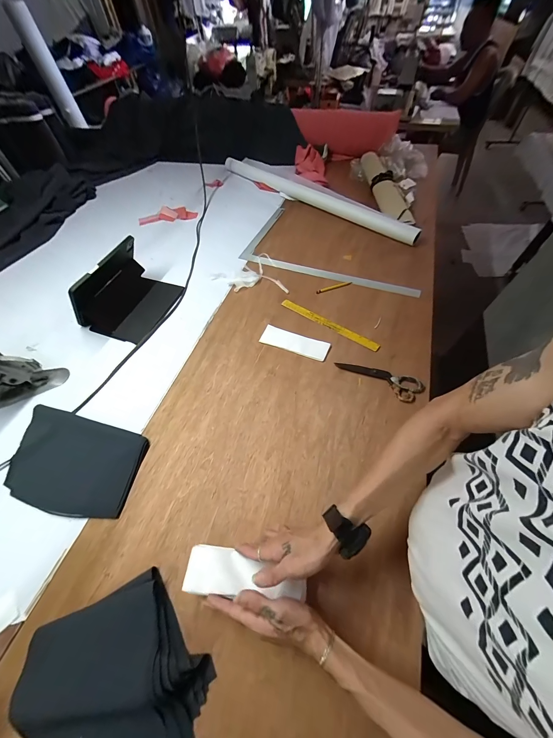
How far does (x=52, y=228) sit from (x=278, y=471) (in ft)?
4.53

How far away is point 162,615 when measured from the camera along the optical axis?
420mm

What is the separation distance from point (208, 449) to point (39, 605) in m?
0.36

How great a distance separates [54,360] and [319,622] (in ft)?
2.81

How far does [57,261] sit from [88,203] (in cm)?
41.0

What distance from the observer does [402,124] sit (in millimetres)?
2026

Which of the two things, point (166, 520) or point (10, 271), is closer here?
point (166, 520)

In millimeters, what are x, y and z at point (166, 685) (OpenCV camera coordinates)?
(-152, 436, 363)

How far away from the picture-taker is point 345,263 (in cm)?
89.6

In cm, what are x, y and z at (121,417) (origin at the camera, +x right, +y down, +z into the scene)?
(-37.7, 11.9, 64.0)

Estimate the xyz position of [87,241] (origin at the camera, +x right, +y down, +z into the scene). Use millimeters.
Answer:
(-760, -512, 1059)

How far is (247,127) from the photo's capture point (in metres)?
1.23

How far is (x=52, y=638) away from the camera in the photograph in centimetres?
40.5

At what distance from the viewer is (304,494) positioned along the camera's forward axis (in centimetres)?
51.4

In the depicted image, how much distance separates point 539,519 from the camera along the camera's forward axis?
20.7 centimetres

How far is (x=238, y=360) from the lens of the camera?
0.70 metres

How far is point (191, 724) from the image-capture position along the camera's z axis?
368 mm

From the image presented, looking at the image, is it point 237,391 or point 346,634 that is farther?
point 237,391

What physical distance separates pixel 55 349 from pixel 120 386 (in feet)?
0.84

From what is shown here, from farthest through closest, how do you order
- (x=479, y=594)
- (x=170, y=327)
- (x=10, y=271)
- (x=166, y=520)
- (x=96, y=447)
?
(x=10, y=271) > (x=170, y=327) > (x=96, y=447) > (x=166, y=520) > (x=479, y=594)

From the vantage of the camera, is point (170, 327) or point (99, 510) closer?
point (99, 510)

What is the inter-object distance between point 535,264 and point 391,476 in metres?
1.26

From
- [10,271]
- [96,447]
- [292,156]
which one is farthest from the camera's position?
[292,156]
